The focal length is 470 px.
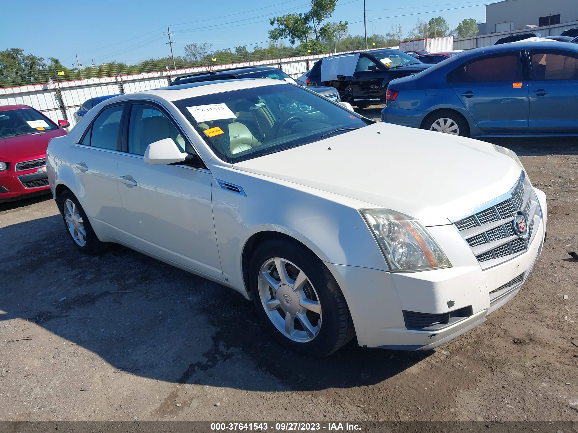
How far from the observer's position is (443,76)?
748cm

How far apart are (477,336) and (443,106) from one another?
5.22 m

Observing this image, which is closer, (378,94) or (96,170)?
(96,170)

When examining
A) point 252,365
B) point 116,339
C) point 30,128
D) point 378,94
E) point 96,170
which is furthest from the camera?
point 378,94

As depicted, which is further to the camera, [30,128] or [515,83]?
[30,128]

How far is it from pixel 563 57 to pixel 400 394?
246 inches

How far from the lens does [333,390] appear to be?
267cm

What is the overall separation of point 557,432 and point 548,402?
0.20 meters

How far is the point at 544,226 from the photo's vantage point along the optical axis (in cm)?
304

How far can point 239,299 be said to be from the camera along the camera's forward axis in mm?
3832

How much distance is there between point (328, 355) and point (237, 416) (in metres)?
0.64

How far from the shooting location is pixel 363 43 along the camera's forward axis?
4397cm

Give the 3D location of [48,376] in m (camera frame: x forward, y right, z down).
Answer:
(3.16, -1.63, 1.08)

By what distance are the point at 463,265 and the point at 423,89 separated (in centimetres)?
582

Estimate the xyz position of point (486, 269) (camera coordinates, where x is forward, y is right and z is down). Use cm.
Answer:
(244, 103, 28)

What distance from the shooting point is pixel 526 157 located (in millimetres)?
6965

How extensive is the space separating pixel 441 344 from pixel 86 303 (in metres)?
3.06

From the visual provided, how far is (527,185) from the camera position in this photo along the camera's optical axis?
10.4ft

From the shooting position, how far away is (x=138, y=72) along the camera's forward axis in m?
28.3

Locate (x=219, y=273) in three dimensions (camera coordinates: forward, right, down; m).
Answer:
(3.34, -0.50, 0.41)

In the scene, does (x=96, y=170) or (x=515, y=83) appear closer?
(x=96, y=170)

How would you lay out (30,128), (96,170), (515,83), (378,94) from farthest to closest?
(378,94), (30,128), (515,83), (96,170)

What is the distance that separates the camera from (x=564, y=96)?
21.7 feet
